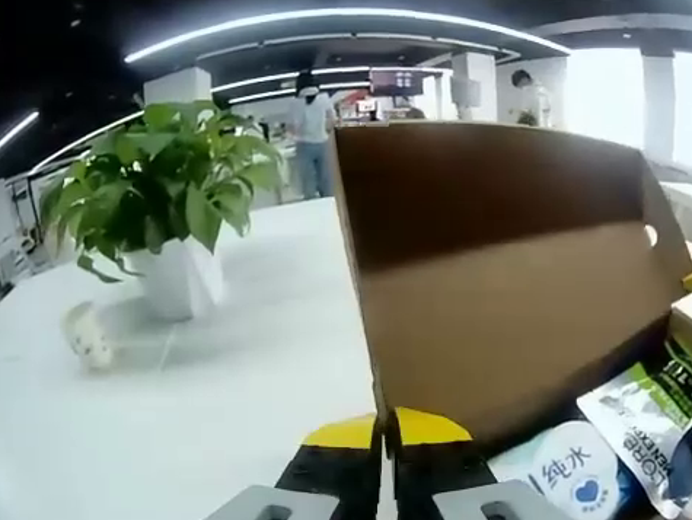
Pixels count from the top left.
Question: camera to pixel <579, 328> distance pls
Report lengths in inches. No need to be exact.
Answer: 6

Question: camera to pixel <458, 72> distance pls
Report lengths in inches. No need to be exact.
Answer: 214

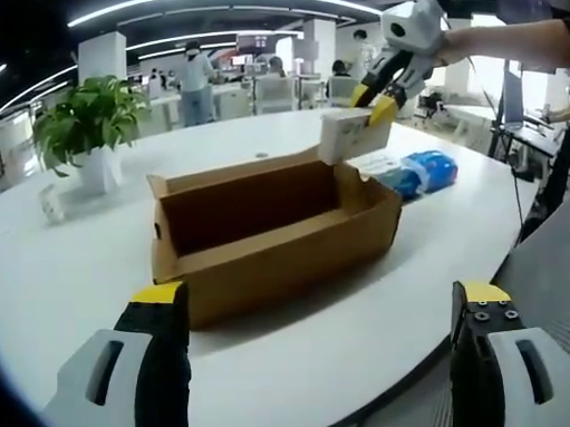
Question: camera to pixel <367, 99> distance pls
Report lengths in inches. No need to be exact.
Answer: 11

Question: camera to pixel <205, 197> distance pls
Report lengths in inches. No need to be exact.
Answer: 13

